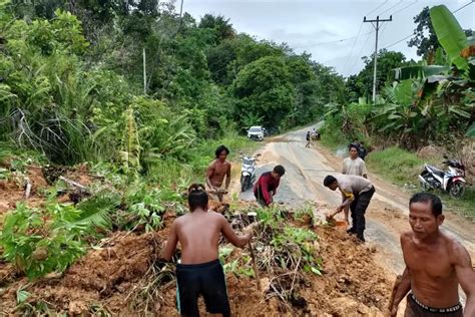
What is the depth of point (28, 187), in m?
6.283
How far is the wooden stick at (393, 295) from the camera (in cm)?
357.0
